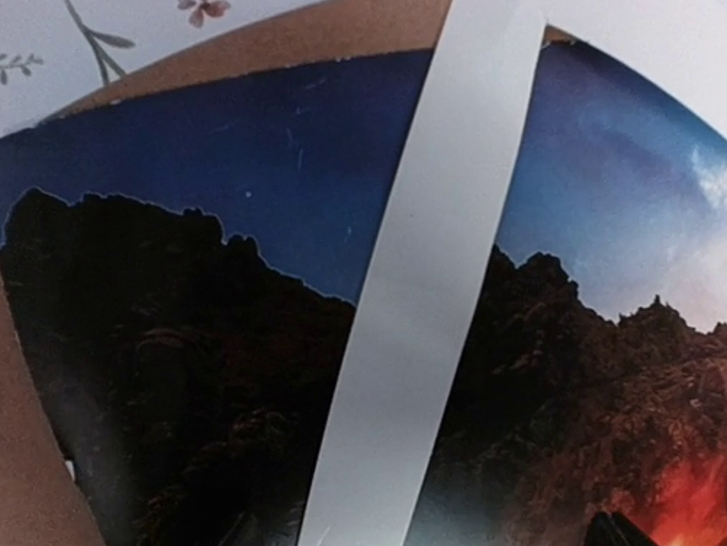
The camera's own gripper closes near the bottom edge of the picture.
the brown backing board at (22, 530) left or right of hand: left
